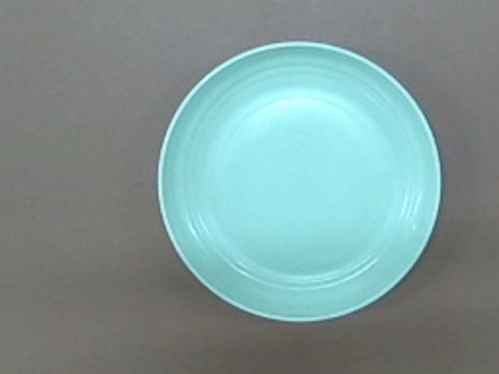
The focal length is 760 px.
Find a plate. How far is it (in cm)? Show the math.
Pixel: (300, 173)
Endpoints: (159, 182), (439, 182)
Size in the image = 439 - 159 = 280 px
Actual size ≈ 19.5 cm
Depth = focal length · actual size / size in the image = 760 · 19.5 / 280 = 52.9 cm
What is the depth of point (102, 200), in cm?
55.7
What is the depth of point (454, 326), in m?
0.567
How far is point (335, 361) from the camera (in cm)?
57.1
